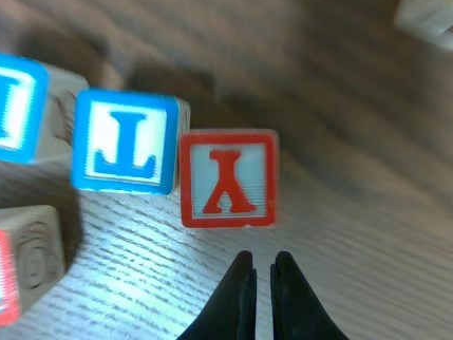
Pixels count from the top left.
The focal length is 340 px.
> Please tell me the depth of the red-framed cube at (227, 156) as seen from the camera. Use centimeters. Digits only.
10.5
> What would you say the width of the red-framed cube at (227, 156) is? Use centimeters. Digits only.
2.9
